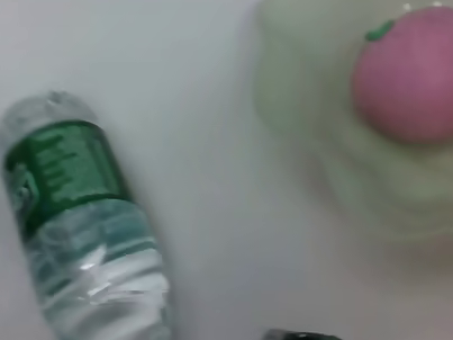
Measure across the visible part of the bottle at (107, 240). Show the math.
Real size ≈ 5.8 cm
Edges: (28, 263), (152, 228)
Apparent size = √((152 - 28)² + (263 - 228)²) = 129 px
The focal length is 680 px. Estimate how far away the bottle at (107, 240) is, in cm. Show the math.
Distance from the camera = focal length × real size / apparent size = 680 × 5.8 / 129 = 30.6 cm
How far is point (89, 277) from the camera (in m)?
0.290
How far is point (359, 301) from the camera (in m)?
0.311
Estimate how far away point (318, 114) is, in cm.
34.4
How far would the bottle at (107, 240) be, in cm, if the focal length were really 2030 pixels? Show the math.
Distance from the camera = focal length × real size / apparent size = 2030 × 5.8 / 129 = 91.3 cm
